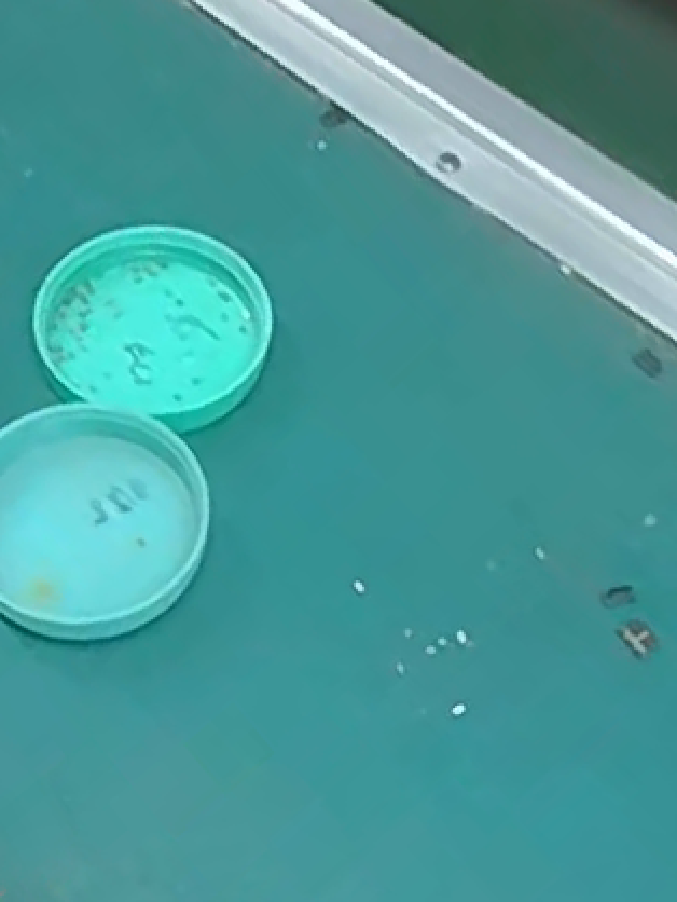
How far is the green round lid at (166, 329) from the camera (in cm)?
36.1
